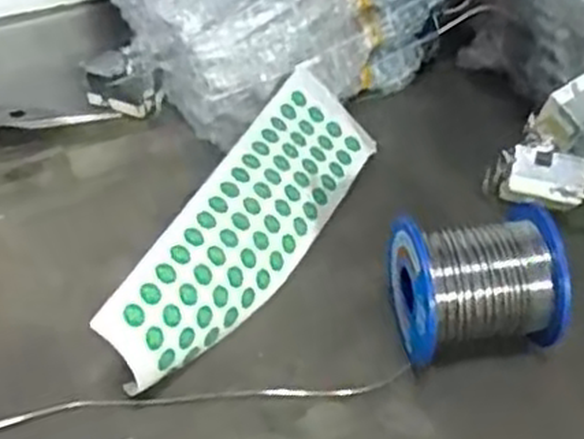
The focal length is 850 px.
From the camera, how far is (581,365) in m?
0.365

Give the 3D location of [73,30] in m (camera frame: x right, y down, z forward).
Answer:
(-0.151, -0.130, 0.597)

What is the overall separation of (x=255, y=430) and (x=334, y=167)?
6.41 inches

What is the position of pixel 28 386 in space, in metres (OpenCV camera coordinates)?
(-0.112, 0.071, 0.363)

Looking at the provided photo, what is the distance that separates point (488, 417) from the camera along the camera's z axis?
0.348 metres

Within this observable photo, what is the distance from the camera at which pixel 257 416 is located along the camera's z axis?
1.149 feet

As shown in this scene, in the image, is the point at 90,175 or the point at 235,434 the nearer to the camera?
the point at 235,434

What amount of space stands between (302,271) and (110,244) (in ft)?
0.325

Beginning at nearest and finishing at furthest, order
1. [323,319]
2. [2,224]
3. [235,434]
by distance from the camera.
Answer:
[235,434], [323,319], [2,224]

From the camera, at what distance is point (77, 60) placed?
1.836 feet

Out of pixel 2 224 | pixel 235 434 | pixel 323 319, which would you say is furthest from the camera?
pixel 2 224

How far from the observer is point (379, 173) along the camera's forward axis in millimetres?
474

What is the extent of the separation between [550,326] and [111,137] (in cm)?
27.8

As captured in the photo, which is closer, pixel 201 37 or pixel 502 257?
pixel 502 257

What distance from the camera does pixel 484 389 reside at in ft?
1.177

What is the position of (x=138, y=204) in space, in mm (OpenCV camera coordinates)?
(-81, -8, 452)

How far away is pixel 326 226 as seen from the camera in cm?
43.3

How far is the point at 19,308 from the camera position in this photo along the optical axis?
15.80 inches

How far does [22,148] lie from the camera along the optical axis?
0.492 m

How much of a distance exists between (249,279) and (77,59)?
0.811ft

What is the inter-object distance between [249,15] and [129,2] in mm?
107

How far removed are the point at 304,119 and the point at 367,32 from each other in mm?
74

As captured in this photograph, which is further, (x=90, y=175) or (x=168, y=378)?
(x=90, y=175)
